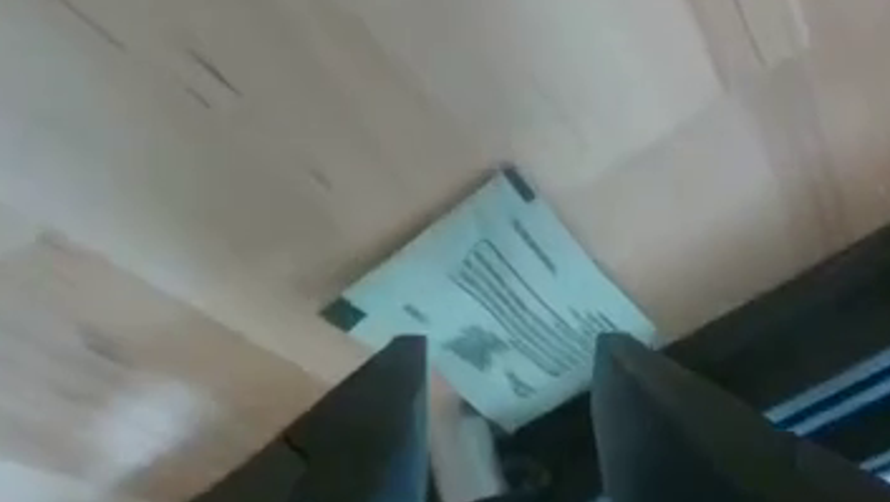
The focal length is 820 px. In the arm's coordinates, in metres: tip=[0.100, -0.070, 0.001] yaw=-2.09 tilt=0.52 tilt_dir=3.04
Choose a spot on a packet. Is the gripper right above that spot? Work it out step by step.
Packet: at (505, 281)
Going straight down, the gripper lands at: (481, 265)
Error right in the picture ≈ 0.004 m
Error up in the picture ≈ -0.005 m
Picture right, in the arm's axes = (cos(yaw), sin(yaw)) = (cos(-2.09), sin(-2.09)) = (-0.496, -0.868)
Picture up, in the arm's axes = (-sin(yaw), cos(yaw)) = (0.868, -0.496)
Move = error right * picture right + error up * picture up = 0.004 * (-0.496, -0.868) + (-0.005) * (0.868, -0.496) = (-0.006, -0.001) m
New position = tip + move = (0.100, -0.070) + (-0.006, -0.001) = (0.094, -0.071) m
Length of the move = sqrt((-0.006)^2 + (-0.001)^2) = 0.006 m
Lined up (within 0.02 m)? 0.006 < 0.02, so yes
